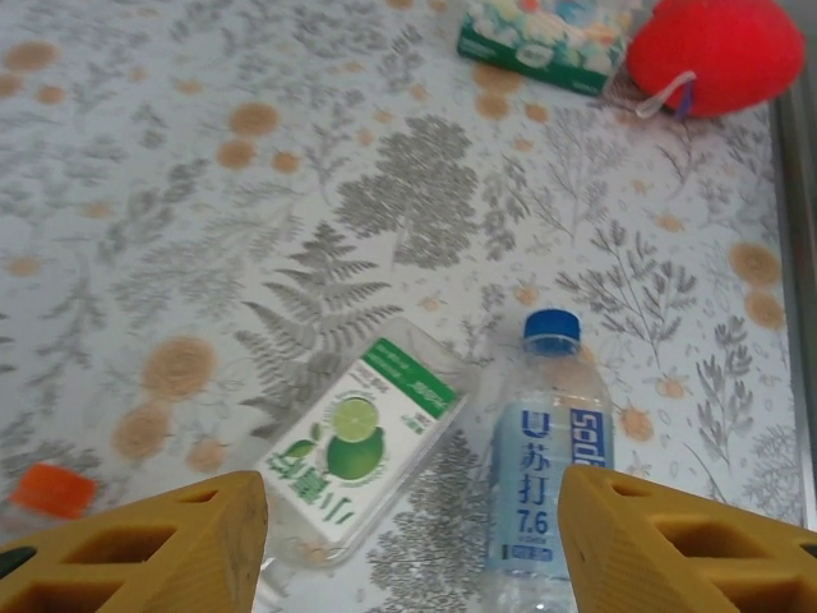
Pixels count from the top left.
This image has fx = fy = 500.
<question>Cropping slivers off the image's lower edge, which object is lost sooner, the soda bottle at (552, 447) or the red ball?</question>
<answer>the soda bottle</answer>
<question>Would a small pan to the right move the red ball closer to the edge of the picture?</question>
<answer>no</answer>
<question>If something struck the orange cap at (51, 489) on its right as seen in the photo, would the orange cap at (51, 489) move toward the edge or the middle of the frame?</question>
<answer>the edge</answer>
<question>Looking from the camera, should the label 'the lime-label bottle at (351, 454) is on the left of the soda bottle at (552, 447)' be rejected?</question>
<answer>no</answer>
<question>Numbering them 1 and 2 from the left in this photo, which gets number 1, the orange cap at (51, 489) or the red ball?</question>
<answer>the orange cap</answer>
<question>On the horizontal interval spanning the centers of the lime-label bottle at (351, 454) and the green packet at (536, 38), which end, left or right, is the green packet at (536, 38) at?</question>
<answer>right</answer>
